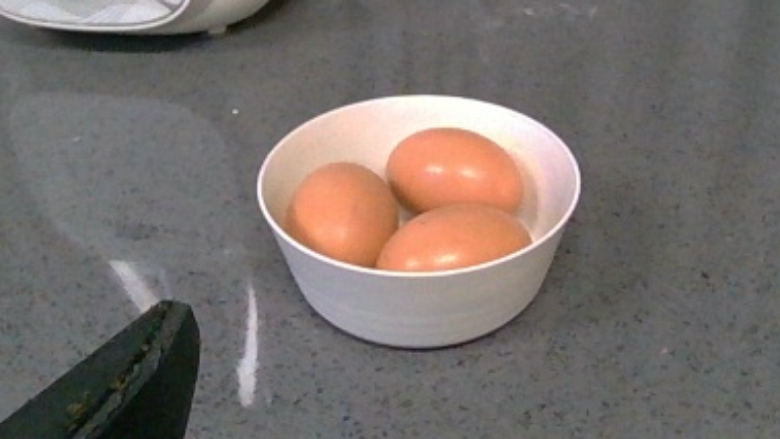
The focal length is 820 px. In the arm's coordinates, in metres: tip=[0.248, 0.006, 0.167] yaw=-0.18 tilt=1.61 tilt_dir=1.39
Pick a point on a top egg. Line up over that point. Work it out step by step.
Top egg: pixel (443, 165)
Going straight down, the gripper lands: below the image
Offset right in the image ≈ -0.013 m
Offset up in the image ≈ 0.206 m
Image right, in the arm's axes = (cos(yaw), sin(yaw)) = (cos(-0.18), sin(-0.18)) = (0.984, -0.179)
Image up, in the arm's axes = (-sin(yaw), cos(yaw)) = (0.179, 0.984)
Move = offset right × image right + offset up × image up = -0.013 × (0.984, -0.179) + 0.206 × (0.179, 0.984) = (0.024, 0.205) m
Goal = tip + move = (0.248, 0.006) + (0.024, 0.205) = (0.272, 0.211) m
Length of the move = √(0.024² + 0.205²) = 0.206 m
Already lined up (within 0.02 m)? 0.206 ≥ 0.02, so no
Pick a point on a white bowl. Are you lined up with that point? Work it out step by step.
White bowl: pixel (379, 306)
Going straight down, the gripper lands: below the image
Offset right in the image ≈ -0.034 m
Offset up in the image ≈ 0.134 m
Image right, in the arm's axes = (cos(yaw), sin(yaw)) = (cos(-0.18), sin(-0.18)) = (0.984, -0.179)
Image up, in the arm's axes = (-sin(yaw), cos(yaw)) = (0.179, 0.984)
Move = offset right × image right + offset up × image up = -0.034 × (0.984, -0.179) + 0.134 × (0.179, 0.984) = (-0.009, 0.138) m
Goal = tip + move = (0.248, 0.006) + (-0.009, 0.138) = (0.239, 0.144) m
Length of the move = √((-0.009)² + 0.138²) = 0.138 m
Lined up (within 0.02 m)? 0.138 ≥ 0.02, so no
